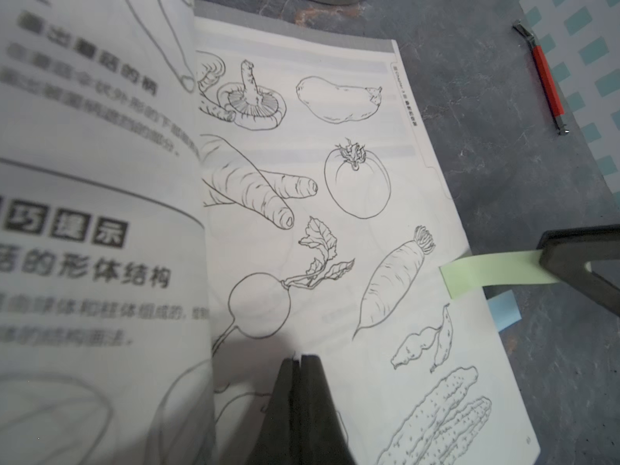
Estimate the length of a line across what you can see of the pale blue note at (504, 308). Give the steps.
Real size ≈ 2.2 cm
Edge pixels: (499, 294), (510, 325)
Apparent size = √((510 - 499)² + (325 - 294)²) = 33 px
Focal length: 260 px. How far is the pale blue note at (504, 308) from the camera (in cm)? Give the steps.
Distance from the camera = focal length · real size / apparent size = 260 · 2.2 / 33 = 17.3 cm
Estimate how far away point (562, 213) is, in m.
0.293
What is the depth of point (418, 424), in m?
0.124
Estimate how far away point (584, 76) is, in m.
0.452
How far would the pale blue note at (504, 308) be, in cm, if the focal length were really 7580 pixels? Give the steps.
Distance from the camera = focal length · real size / apparent size = 7580 · 2.2 / 33 = 505.3 cm
